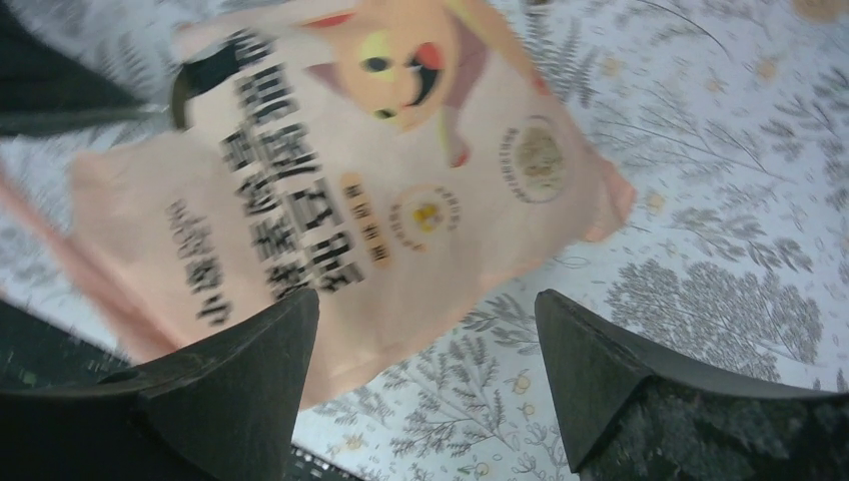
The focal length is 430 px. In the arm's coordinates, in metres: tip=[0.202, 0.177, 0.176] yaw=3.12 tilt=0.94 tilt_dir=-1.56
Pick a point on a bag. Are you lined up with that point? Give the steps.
Bag: pixel (381, 174)
Spot straight below the gripper: (434, 290)
Gap right in the image ~ -0.027 m
Gap up in the image ~ 0.060 m
Image right, in the arm's axes = (cos(yaw), sin(yaw)) = (cos(3.12), sin(3.12)) = (-1.000, 0.022)
Image up, in the arm's axes = (-sin(yaw), cos(yaw)) = (-0.022, -1.000)
Move = gap right * image right + gap up * image up = -0.027 * (-1.000, 0.022) + 0.060 * (-0.022, -1.000) = (0.026, -0.061) m
New position = tip + move = (0.202, 0.177) + (0.026, -0.061) = (0.228, 0.116) m
Length of the move = sqrt(0.026**2 + (-0.061)**2) = 0.066 m
Lined up (within 0.02 m)? 0.066 >= 0.02, so no
